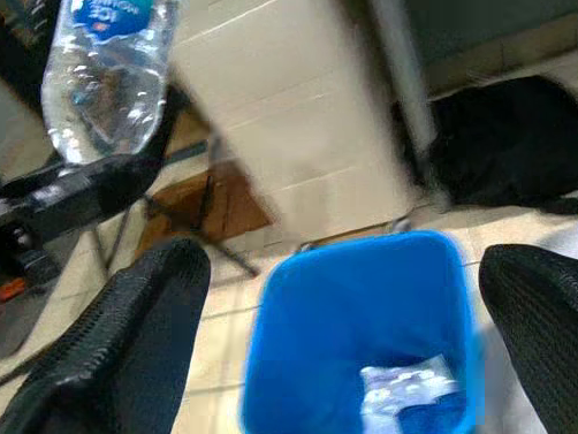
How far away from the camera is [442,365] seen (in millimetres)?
745

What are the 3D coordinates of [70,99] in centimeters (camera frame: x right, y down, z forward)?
(-10.4, -5.6, 23.1)

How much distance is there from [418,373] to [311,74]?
532mm

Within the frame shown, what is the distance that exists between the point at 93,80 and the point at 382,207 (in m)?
0.802

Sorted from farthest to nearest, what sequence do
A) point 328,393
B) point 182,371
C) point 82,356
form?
point 328,393 → point 182,371 → point 82,356

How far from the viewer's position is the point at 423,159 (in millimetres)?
905

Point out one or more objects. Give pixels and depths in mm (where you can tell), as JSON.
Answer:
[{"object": "bin", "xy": [296, 345]}, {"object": "crumpled plastic wrapper", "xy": [412, 388], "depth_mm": 746}]

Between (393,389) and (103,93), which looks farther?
(393,389)

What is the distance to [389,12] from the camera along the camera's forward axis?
72.3 centimetres

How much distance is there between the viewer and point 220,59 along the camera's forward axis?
2.601 ft

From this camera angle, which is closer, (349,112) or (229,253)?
(349,112)

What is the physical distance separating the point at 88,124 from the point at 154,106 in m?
0.036

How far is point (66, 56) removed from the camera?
23.1 centimetres

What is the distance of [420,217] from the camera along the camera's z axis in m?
1.033

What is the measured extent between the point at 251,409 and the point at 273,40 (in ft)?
1.809

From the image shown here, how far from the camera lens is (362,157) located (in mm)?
898

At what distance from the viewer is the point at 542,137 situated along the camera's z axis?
2.835ft

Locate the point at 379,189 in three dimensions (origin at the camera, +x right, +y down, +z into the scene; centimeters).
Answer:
(18.5, -5.6, 94.6)
